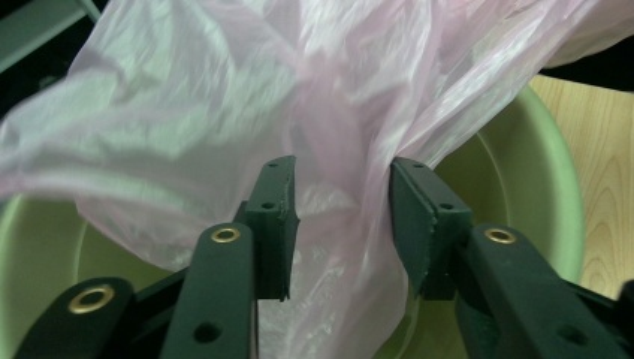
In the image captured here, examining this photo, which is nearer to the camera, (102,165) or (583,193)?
(102,165)

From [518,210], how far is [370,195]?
0.060 metres

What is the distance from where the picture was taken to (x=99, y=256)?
15.6 centimetres

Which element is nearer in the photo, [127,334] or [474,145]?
[127,334]

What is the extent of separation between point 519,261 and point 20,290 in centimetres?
15.6

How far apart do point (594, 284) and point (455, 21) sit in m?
0.267

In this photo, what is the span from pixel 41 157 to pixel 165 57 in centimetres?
6.6

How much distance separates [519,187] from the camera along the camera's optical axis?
12.3cm

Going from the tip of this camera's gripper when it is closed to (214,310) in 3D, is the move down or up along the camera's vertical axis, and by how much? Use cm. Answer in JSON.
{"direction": "down", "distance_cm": 1.8}

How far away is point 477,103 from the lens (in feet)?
0.342

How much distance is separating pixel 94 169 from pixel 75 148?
11 millimetres

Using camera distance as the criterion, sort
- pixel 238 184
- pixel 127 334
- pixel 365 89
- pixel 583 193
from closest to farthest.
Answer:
pixel 127 334 < pixel 365 89 < pixel 238 184 < pixel 583 193

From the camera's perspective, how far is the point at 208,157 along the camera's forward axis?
0.144 metres

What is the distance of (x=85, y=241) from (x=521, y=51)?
0.635 ft

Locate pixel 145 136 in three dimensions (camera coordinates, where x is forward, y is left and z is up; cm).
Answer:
(13.5, 7.1, 1.8)

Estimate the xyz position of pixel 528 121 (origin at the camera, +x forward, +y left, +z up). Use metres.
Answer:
(0.119, -0.078, 0.021)

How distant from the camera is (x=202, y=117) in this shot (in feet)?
0.472

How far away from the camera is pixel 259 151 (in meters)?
0.145

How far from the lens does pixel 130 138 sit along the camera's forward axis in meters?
0.133

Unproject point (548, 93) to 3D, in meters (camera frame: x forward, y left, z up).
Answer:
(0.378, -0.271, 0.101)

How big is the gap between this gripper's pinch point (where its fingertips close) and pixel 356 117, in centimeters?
3.0

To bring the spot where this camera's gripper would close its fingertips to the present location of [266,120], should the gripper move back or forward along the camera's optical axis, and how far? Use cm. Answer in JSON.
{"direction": "forward", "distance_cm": 3.2}

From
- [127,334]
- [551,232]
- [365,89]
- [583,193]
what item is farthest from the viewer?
[583,193]

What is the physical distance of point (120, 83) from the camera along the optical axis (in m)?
0.143

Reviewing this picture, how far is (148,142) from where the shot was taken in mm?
134

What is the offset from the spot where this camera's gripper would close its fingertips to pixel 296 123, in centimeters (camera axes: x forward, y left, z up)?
(2.7, 1.8, 2.6)

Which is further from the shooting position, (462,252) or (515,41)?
(515,41)
